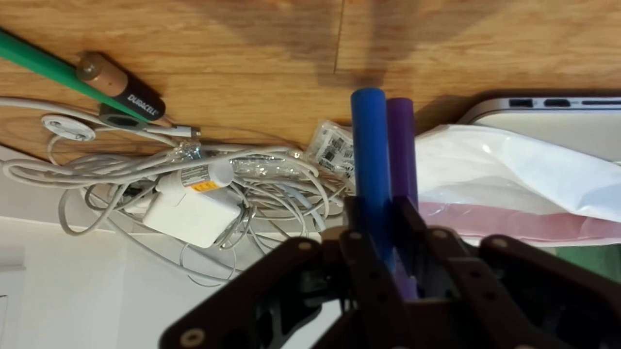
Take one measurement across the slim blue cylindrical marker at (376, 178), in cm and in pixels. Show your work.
Physical span ≈ 1.6 cm
Opposite edges: (355, 180), (389, 178)
Apparent span = √((389 − 355)² + (180 − 178)²) = 34 px
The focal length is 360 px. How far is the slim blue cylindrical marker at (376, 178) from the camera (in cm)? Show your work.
Depth = focal length × physical span ÷ apparent span = 360 × 1.6 ÷ 34 = 16.9 cm
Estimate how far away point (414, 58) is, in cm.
16.2
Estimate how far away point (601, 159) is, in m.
0.262
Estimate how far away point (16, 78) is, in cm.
18.4
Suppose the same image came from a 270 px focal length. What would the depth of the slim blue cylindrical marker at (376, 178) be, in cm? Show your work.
Depth = focal length × physical span ÷ apparent span = 270 × 1.6 ÷ 34 = 12.7 cm
